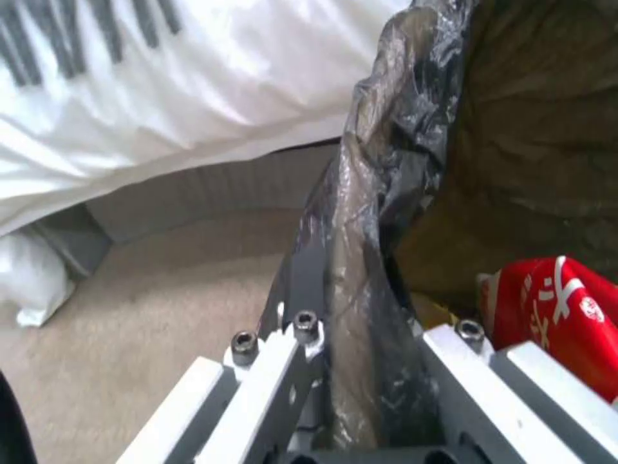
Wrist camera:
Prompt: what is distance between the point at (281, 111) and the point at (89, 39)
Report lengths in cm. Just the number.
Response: 26.3

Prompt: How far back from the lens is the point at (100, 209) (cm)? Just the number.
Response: 75.0

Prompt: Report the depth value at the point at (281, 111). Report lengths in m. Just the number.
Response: 0.462

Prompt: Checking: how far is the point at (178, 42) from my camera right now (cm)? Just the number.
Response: 41.4

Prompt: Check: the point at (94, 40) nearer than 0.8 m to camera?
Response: yes

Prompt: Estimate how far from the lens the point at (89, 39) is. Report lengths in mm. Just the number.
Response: 417

